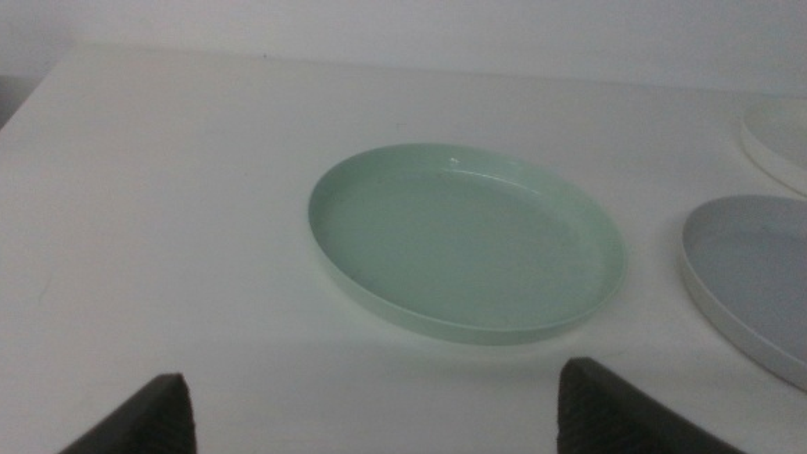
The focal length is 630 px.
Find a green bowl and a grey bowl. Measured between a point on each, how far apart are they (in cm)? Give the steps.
Green bowl: at (464, 239), depth: about 38.2 cm
Grey bowl: at (752, 278), depth: about 37.8 cm
Difference in the image plane: about 17.3 cm
Depth difference = 38.2 - 37.8 = 0.4 cm
Distance = sqrt(difference in the image plane^2 + depth difference^2) = sqrt(17.3^2 + 0.4^2) = 17.3 cm
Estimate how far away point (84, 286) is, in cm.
32.7
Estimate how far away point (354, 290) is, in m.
0.324
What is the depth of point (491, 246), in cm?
37.9
